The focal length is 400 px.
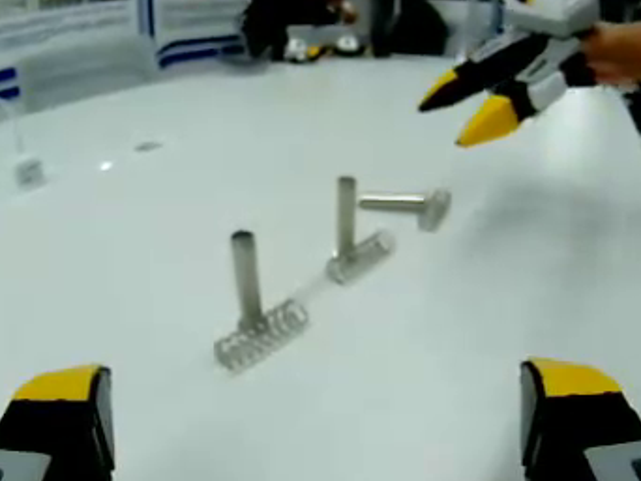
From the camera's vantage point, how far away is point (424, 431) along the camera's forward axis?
0.157 meters

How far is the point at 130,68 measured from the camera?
99.3 centimetres

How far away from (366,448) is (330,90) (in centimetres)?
78.3

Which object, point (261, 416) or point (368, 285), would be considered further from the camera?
point (368, 285)

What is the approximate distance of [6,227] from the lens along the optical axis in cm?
29.4

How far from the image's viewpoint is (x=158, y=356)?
0.630 feet

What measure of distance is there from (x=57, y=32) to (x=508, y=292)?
7.370 feet

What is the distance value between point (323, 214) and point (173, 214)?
0.129m

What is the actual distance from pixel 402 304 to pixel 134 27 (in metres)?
2.325

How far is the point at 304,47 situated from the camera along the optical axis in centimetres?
126.7

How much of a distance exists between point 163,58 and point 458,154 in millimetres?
2217

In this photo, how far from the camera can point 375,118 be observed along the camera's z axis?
60.4 cm

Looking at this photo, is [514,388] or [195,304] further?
[195,304]

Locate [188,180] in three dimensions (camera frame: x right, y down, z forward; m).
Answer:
(-0.136, -0.060, 0.390)

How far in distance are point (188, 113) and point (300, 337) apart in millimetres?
563

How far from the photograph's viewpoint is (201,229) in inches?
12.03

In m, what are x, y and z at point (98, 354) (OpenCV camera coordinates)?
(-0.119, 0.066, 0.187)

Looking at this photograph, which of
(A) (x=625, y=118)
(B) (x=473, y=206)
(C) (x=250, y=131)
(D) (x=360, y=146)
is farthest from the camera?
(A) (x=625, y=118)

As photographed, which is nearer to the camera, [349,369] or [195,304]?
[349,369]

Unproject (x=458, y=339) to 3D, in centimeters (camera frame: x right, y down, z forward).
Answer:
(7.5, 5.6, 20.4)

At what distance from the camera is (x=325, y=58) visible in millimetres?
1370

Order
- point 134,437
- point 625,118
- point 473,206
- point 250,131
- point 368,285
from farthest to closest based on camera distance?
point 625,118 > point 250,131 > point 473,206 > point 368,285 > point 134,437

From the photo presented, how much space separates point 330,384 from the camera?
0.182m
